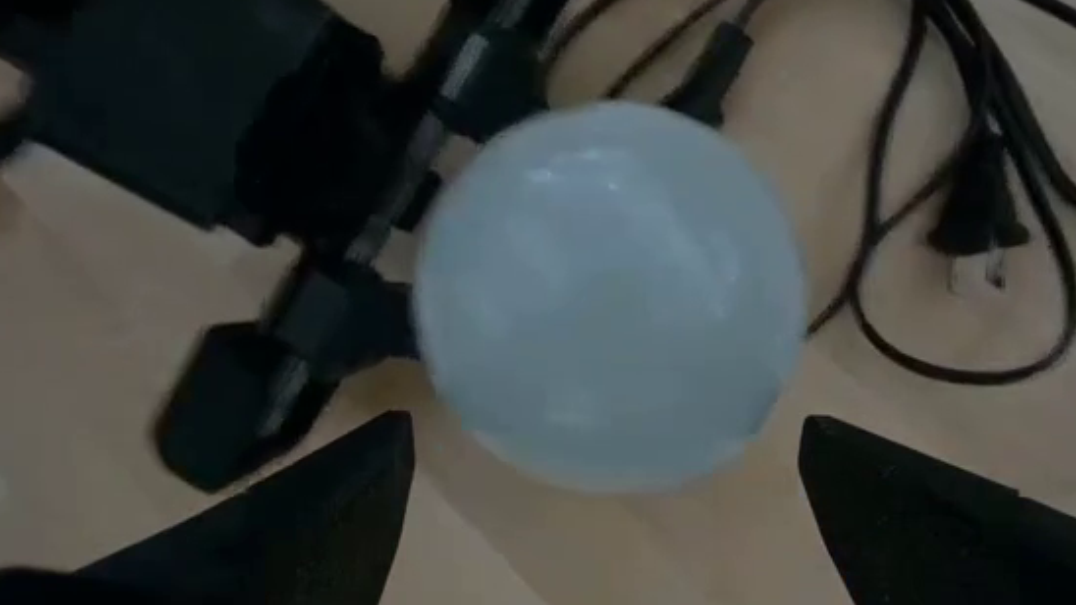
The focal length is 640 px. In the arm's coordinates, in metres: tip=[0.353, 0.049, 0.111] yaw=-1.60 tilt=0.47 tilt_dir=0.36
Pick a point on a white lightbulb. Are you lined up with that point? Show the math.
White lightbulb: at (654, 315)
Where the gripper would land: (614, 428)
Gap right in the picture ≈ 0.008 m
Gap up in the picture ≈ 0.017 m
Picture right, in the arm's axes = (cos(yaw), sin(yaw)) = (cos(-1.60), sin(-1.60)) = (-0.029, -1.000)
Picture up, in the arm's axes = (-sin(yaw), cos(yaw)) = (1.000, -0.029)
Move = gap right * picture right + gap up * picture up = 0.008 * (-0.029, -1.000) + 0.017 * (1.000, -0.029) = (0.017, -0.008) m
Goal = tip + move = (0.353, 0.049) + (0.017, -0.008) = (0.370, 0.041) m
Length of the move = sqrt(0.017^2 + (-0.008)^2) = 0.019 m
Lined up (within 0.02 m)? 0.019 < 0.02, so yes
